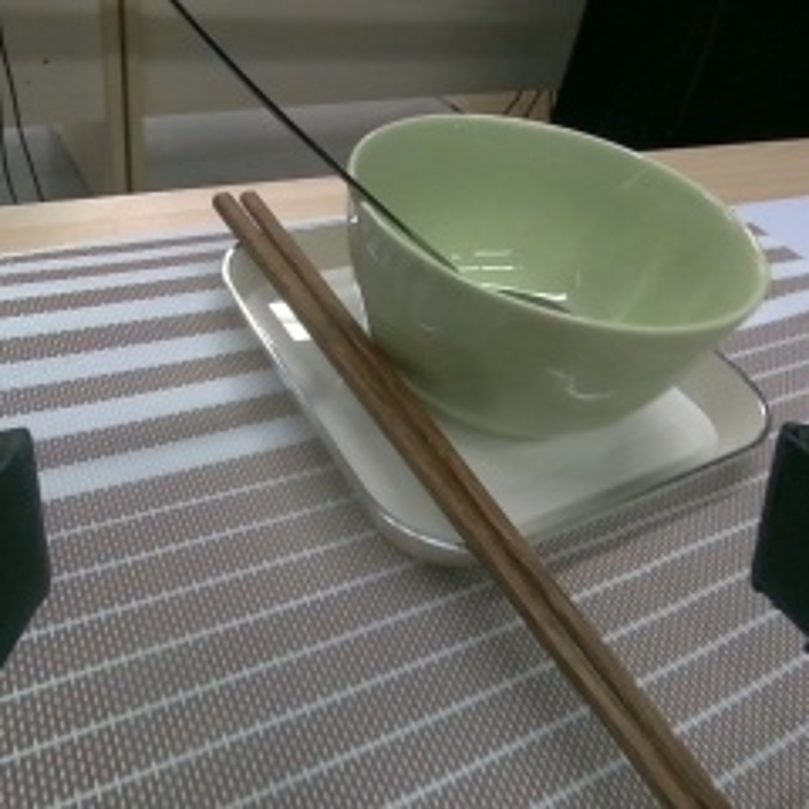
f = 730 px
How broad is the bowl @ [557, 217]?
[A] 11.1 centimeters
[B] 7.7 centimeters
A
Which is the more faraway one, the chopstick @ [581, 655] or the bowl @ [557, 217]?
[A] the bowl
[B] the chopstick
A
